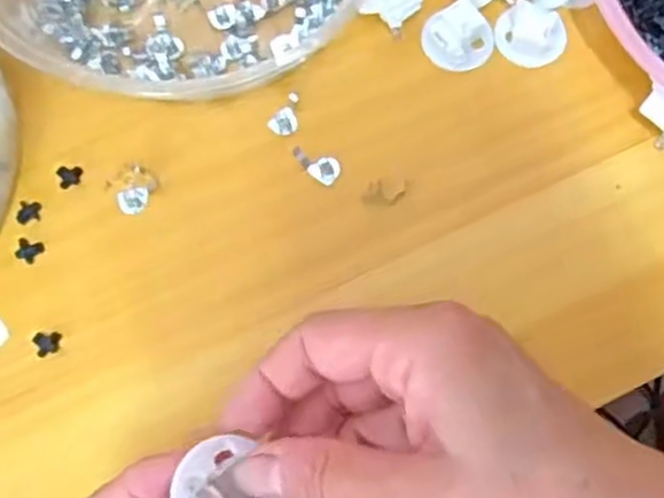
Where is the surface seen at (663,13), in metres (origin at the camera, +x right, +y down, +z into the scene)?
(0.151, -0.107, 0.344)

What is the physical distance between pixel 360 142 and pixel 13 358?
16.8 centimetres

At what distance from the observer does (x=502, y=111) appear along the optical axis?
0.357 metres

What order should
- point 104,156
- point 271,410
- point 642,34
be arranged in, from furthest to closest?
point 104,156 → point 642,34 → point 271,410

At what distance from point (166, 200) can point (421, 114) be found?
0.387 feet

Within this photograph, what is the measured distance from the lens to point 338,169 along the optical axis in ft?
1.177

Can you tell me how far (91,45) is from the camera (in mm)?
384

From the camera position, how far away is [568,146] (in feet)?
1.146

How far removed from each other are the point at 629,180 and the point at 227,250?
17.9 centimetres

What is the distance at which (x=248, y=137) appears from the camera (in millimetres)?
371

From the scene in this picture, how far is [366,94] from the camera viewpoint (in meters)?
0.367

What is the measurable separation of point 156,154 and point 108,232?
0.131 feet

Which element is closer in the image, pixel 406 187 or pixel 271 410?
pixel 271 410

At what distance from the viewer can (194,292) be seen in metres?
0.355

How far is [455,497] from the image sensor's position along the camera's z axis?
19.9 centimetres

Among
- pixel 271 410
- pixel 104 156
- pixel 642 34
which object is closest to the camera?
pixel 271 410

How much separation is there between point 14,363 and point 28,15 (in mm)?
156

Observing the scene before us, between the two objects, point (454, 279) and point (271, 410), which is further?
point (454, 279)

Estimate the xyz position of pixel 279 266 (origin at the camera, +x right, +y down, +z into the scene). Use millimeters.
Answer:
(-20, 8, 353)

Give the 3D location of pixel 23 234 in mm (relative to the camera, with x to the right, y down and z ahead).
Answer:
(-126, -6, 366)

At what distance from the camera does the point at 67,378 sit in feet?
1.150

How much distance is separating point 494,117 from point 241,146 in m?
0.114

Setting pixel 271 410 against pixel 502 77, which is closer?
pixel 271 410
